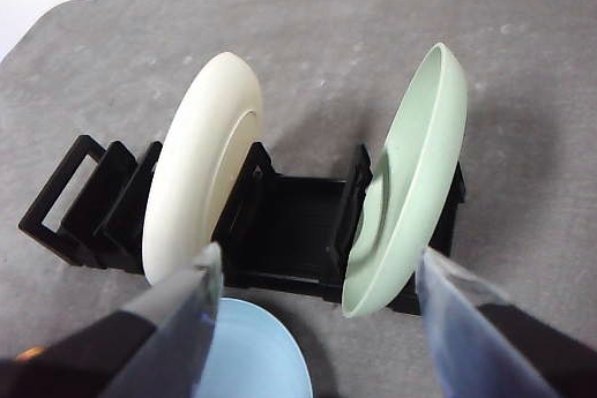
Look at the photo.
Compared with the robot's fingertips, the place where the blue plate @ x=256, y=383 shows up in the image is lower.
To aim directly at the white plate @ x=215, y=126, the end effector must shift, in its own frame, down.
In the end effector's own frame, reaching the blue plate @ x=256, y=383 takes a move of 49 mm to the left, 235 mm down and 201 mm forward.
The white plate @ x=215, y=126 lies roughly 237 mm from the fingertips.
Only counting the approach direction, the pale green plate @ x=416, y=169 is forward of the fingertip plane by 141 mm.
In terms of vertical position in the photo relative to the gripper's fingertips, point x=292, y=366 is further down.
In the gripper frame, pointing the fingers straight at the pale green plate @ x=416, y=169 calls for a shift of 51 mm to the right and 31 mm down.
